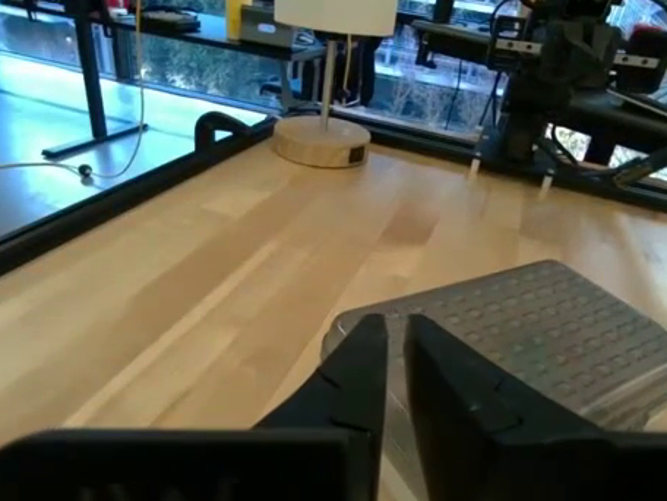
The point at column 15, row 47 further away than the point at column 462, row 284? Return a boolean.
True
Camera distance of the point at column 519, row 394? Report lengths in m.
0.068 m.
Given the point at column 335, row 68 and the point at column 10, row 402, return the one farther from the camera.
The point at column 335, row 68.
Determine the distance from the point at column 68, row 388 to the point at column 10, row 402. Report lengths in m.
0.029 m.
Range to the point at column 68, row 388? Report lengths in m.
0.287 m.
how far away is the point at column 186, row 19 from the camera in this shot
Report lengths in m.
2.018 m.
